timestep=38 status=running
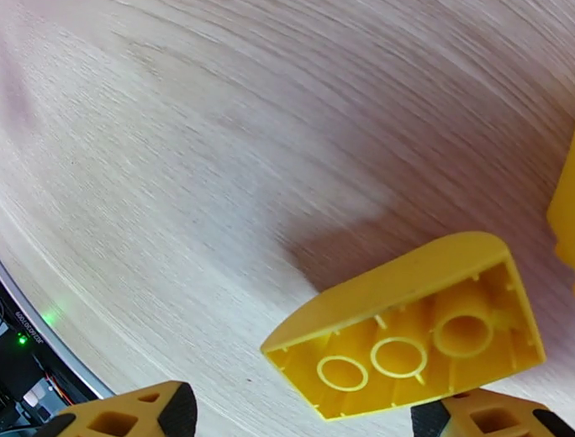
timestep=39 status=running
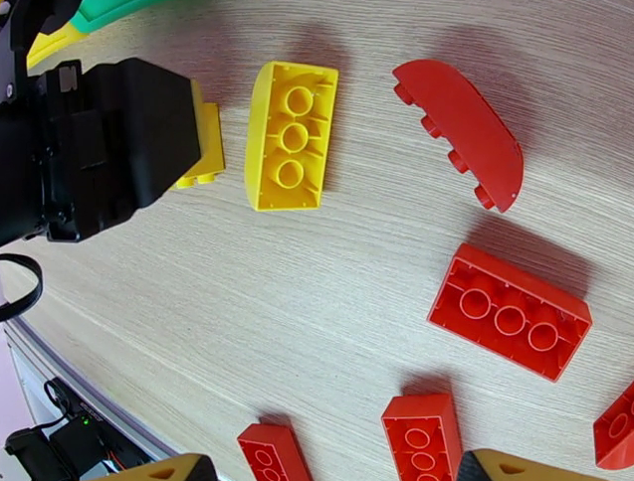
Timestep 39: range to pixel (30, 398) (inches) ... 22.7
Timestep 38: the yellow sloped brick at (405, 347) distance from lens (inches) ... 2.8
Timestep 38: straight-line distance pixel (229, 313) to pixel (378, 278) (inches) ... 2.4
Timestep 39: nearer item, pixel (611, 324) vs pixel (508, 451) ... pixel (611, 324)
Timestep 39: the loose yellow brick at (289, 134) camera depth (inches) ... 6.9
